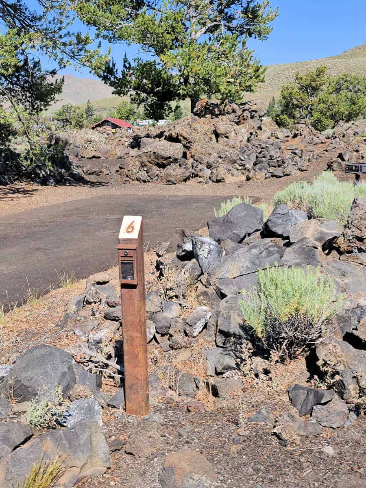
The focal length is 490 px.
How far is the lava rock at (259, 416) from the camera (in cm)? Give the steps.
Edge pixels: (247, 419), (274, 419)
Real span ≈ 17.9 cm
Span in the image = 274 − 247 = 27 px
Depth = focal length × real span / span in the image = 490 × 17.9 / 27 = 324.9 cm
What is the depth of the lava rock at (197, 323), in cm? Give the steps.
Edge pixels: (208, 307), (186, 334)
Real span ≈ 31.2 cm
Span in the image = √((208 − 186)² + (334 − 307)²) = 35 px
Depth = focal length × real span / span in the image = 490 × 31.2 / 35 = 436.8 cm
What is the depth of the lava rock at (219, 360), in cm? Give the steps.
Edge pixels: (206, 361), (236, 361)
Real span ≈ 23.9 cm
Span in the image = 236 − 206 = 30 px
Depth = focal length × real span / span in the image = 490 × 23.9 / 30 = 390.4 cm
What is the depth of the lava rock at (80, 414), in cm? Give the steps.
Edge pixels: (65, 412), (102, 412)
Real span ≈ 25.8 cm
Span in the image = 102 − 65 = 37 px
Depth = focal length × real span / span in the image = 490 × 25.8 / 37 = 341.7 cm
